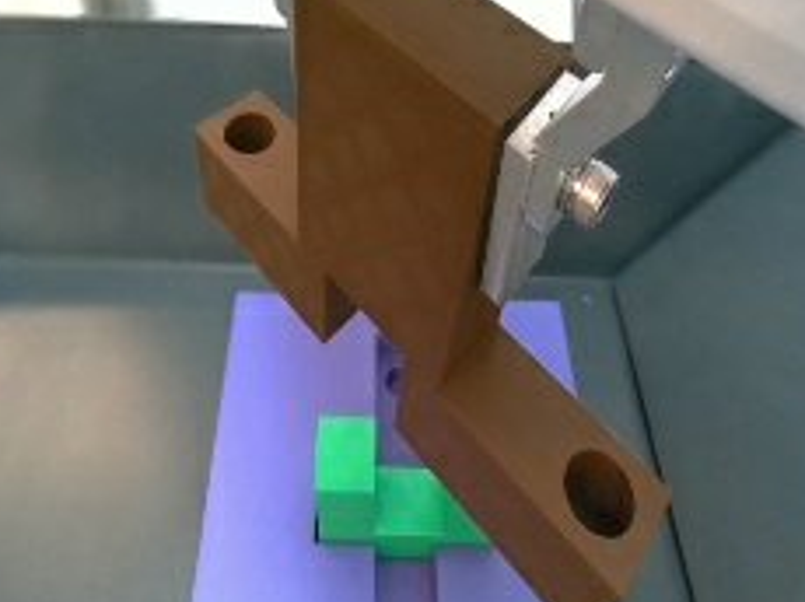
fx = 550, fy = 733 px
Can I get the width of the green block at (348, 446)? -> about 1.1 in
